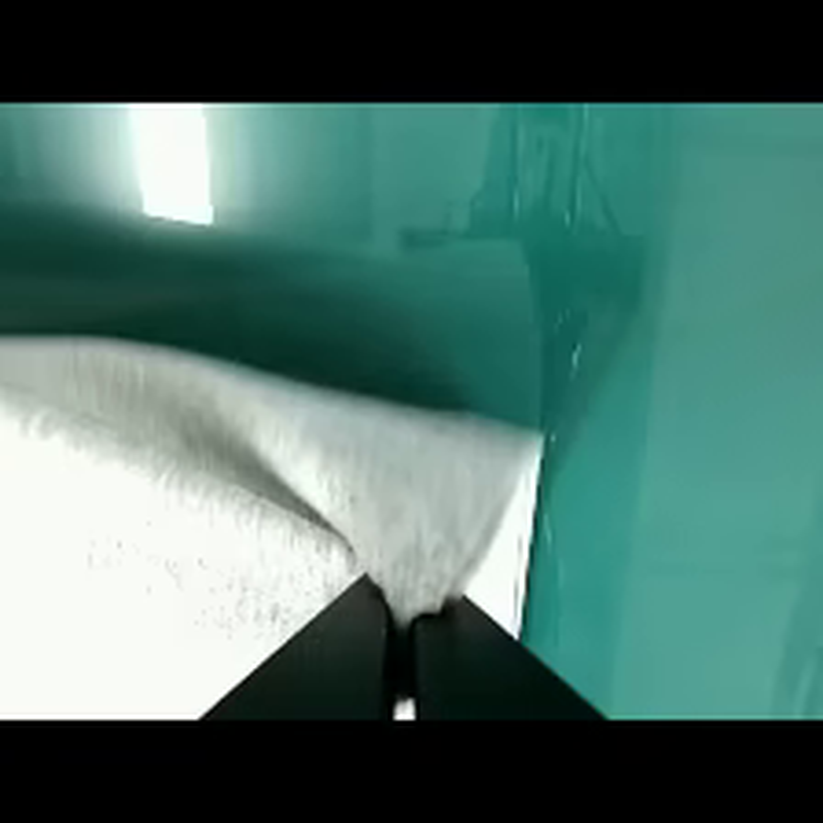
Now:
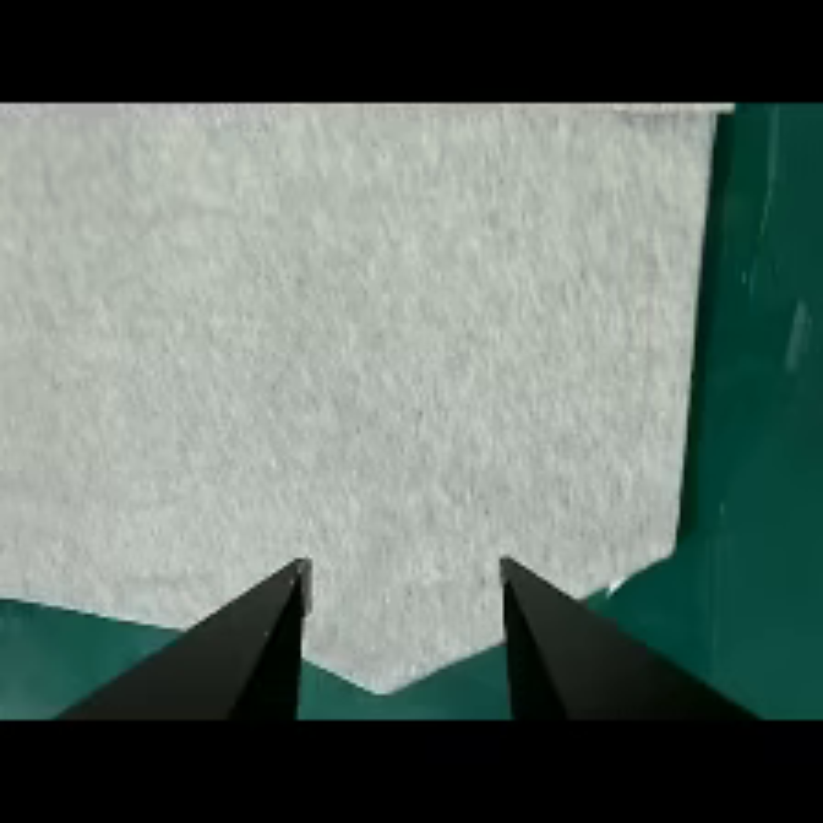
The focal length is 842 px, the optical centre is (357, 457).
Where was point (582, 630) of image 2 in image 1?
on the gripper
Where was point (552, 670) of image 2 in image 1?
on the gripper
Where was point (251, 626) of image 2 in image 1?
on the gripper
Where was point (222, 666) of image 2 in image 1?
on the gripper
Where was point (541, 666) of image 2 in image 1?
on the gripper
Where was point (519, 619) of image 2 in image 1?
on the gripper
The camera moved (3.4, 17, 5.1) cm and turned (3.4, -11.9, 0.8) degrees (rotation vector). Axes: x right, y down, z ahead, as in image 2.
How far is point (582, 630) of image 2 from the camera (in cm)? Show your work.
In image 1: it moves with the camera, so can't triangulate
Estimated depth ~ 13.5 cm
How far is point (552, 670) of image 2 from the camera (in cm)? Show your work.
In image 1: it moves with the camera, so can't triangulate
Estimated depth ~ 13.2 cm
